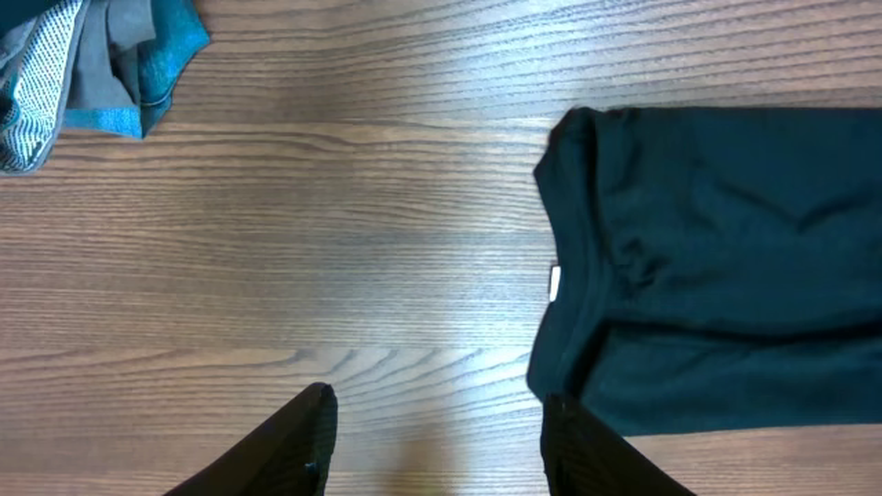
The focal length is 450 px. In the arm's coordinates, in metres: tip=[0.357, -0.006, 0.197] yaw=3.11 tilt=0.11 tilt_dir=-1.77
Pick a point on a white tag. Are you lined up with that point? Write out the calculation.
White tag: pixel (556, 267)
Spot straight below the gripper: (436, 191)
Gap right in the image ≈ 0.084 m
Gap up in the image ≈ -0.052 m
Image right, in the arm's axes = (cos(yaw), sin(yaw)) = (cos(3.11), sin(3.11)) = (-1.000, 0.032)
Image up, in the arm's axes = (-sin(yaw), cos(yaw)) = (-0.032, -1.000)
Move = gap right × image right + gap up × image up = 0.084 × (-1.000, 0.032) + (-0.052) × (-0.032, -1.000) = (-0.082, 0.055) m
Goal = tip + move = (0.357, -0.006) + (-0.082, 0.055) = (0.275, 0.049) m
Distance to move = √((-0.082)² + 0.055²) = 0.099 m
Lined up (within 0.02 m)? 0.099 ≥ 0.02, so no
